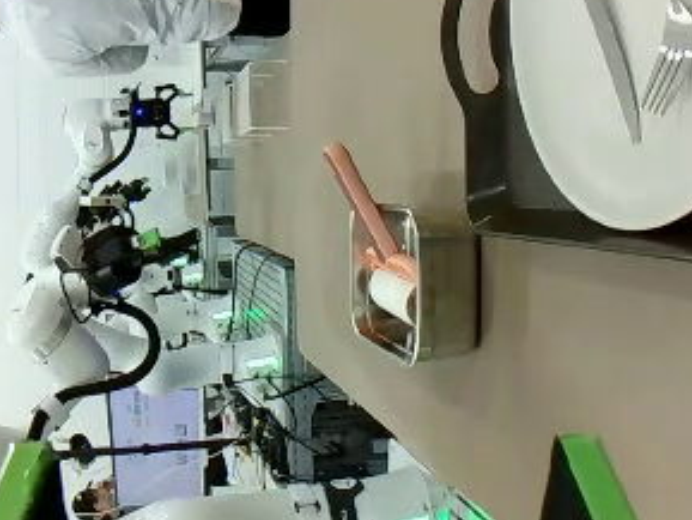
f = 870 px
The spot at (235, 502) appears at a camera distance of 110.6 cm.
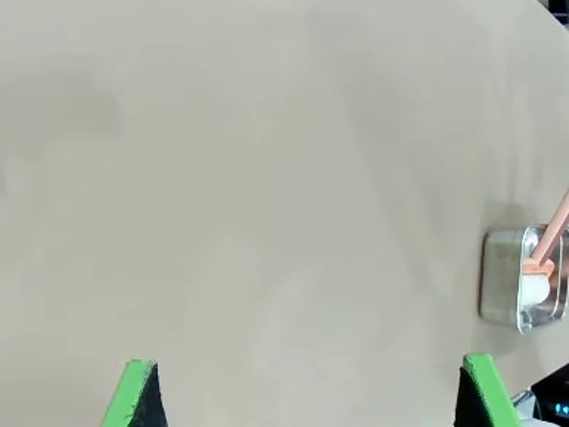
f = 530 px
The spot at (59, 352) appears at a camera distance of 27.5 cm.
